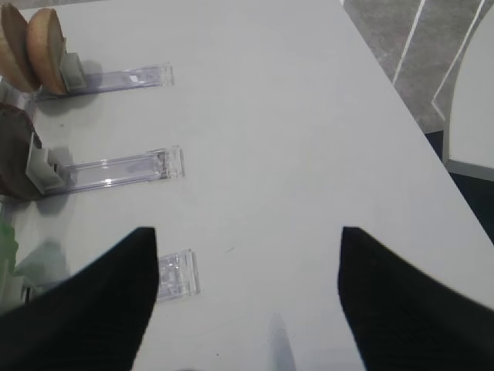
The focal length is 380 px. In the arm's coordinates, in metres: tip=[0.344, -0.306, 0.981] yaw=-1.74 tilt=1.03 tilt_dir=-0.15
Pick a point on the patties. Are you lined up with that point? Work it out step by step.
Patties: at (11, 151)
Where the gripper would land if lowered vertically: (253, 363)
Offset right in the image: about -0.178 m
Offset up in the image: about 0.130 m
Image right, in the arm's axes = (cos(yaw), sin(yaw)) = (cos(-1.74), sin(-1.74)) = (-0.168, -0.986)
Image up, in the arm's axes = (-sin(yaw), cos(yaw)) = (0.986, -0.168)
Move = offset right * image right + offset up * image up = -0.178 * (-0.168, -0.986) + 0.130 * (0.986, -0.168) = (0.158, 0.154) m
Target = tip + move = (0.344, -0.306) + (0.158, 0.154) = (0.502, -0.152) m
Distance to move = sqrt(0.158^2 + 0.154^2) = 0.221 m
Lined up (within 0.02 m)? 0.221 >= 0.02, so no
